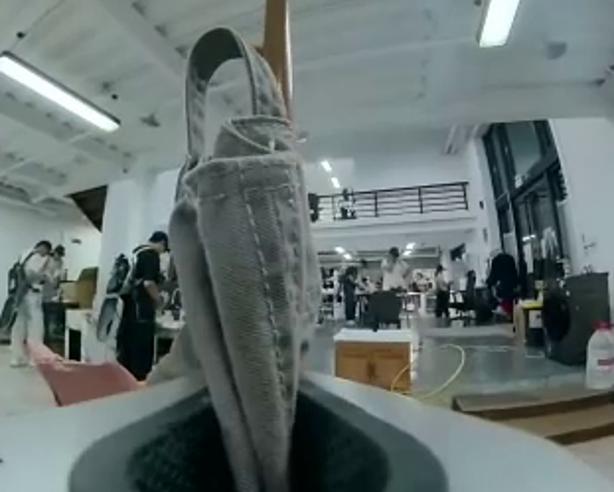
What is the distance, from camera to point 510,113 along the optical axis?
107.72 inches

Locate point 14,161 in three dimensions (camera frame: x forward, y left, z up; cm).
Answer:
(341.5, 474.6, 133.0)

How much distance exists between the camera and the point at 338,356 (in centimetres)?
260.1

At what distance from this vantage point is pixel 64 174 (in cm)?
417.8

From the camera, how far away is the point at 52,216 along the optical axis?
488.7 centimetres

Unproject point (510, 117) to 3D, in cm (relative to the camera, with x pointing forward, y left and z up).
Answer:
(277.5, -221.1, 131.4)

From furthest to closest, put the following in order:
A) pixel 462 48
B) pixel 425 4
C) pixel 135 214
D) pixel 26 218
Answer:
pixel 26 218, pixel 135 214, pixel 462 48, pixel 425 4

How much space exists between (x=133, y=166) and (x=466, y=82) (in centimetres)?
436.6

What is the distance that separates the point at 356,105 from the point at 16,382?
508.0 centimetres

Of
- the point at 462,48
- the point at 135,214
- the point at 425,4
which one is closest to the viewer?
the point at 425,4

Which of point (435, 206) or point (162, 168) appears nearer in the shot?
point (162, 168)

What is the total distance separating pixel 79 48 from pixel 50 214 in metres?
4.73

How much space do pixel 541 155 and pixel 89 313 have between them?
7.51 meters

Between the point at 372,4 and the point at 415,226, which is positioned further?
the point at 415,226

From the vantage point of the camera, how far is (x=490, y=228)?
6569 millimetres

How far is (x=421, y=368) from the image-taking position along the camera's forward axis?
368.7 centimetres

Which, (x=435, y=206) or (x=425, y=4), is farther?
(x=435, y=206)

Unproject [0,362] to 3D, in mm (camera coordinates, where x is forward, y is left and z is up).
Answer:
(2866, 4276, -1803)

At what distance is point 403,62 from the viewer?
2379mm

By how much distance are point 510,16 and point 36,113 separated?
4.57 m

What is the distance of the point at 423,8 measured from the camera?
70.00 inches

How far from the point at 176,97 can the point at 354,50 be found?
1796 millimetres

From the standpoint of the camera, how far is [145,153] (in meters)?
3.78
